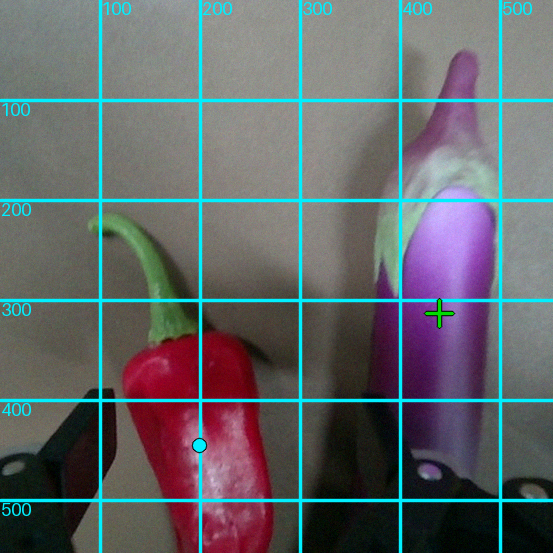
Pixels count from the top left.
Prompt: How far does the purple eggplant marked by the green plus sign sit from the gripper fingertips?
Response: about 7cm

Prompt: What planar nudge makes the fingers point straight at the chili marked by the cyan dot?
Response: left by 1cm, then down by 0cm

